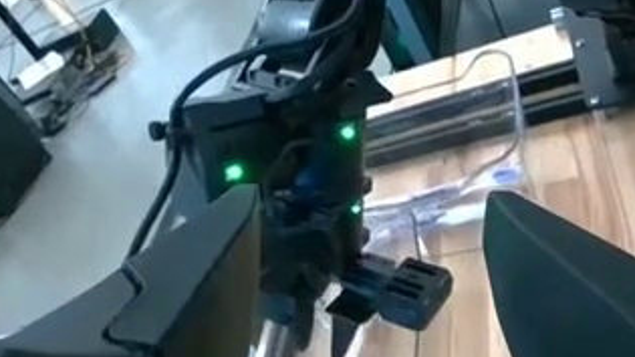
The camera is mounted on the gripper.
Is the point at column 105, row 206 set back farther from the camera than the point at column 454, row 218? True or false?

True

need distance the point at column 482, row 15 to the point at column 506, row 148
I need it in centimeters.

177.6cm

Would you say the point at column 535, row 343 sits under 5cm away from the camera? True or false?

False

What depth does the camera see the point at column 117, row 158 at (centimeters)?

334.6cm

